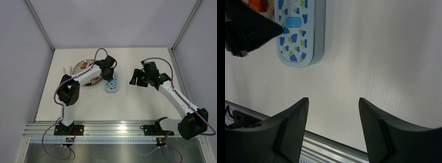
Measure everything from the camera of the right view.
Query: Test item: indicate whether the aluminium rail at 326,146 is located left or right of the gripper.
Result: Left.
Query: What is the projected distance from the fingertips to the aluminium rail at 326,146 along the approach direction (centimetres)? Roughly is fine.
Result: About 3 centimetres.
